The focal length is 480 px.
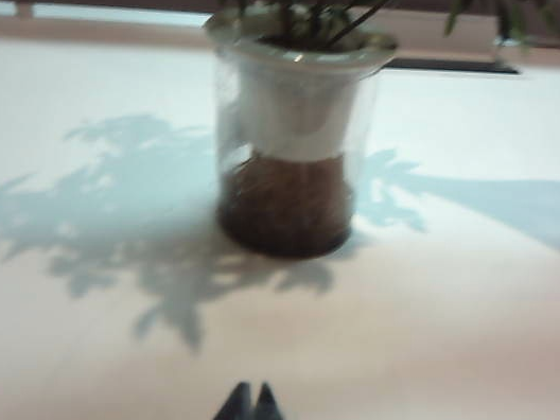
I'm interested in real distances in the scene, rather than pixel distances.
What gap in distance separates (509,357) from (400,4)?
59.1 centimetres

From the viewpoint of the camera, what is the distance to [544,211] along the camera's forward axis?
39.1cm

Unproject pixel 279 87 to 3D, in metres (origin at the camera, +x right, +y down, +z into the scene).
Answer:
(0.000, -0.065, 0.256)

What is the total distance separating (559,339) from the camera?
0.913 feet

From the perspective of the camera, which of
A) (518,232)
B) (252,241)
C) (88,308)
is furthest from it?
(518,232)

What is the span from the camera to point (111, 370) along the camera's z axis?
0.243 metres

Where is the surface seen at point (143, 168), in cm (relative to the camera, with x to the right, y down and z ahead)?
(-11.1, -3.4, 39.7)

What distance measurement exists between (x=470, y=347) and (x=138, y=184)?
0.261 meters

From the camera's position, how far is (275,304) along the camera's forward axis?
0.935 feet

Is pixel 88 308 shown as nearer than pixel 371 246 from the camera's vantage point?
Yes

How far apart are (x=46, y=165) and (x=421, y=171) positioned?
31.3 centimetres

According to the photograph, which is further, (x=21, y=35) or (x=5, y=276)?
(x=21, y=35)

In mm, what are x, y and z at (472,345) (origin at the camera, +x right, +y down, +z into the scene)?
(110, 77, 271)

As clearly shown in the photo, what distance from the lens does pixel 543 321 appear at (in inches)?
11.41

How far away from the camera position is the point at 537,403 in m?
0.243

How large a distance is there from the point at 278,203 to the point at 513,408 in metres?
0.171

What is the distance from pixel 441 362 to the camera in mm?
260

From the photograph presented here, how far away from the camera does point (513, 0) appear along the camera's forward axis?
10.20 inches

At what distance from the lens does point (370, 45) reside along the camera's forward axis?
27.2 centimetres

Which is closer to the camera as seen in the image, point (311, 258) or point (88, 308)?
point (88, 308)

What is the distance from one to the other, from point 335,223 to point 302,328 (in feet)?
0.265

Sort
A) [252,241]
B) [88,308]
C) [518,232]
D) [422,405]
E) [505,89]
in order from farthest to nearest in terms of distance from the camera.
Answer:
[505,89] > [518,232] > [252,241] > [88,308] > [422,405]

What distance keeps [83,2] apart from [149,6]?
9.3 centimetres
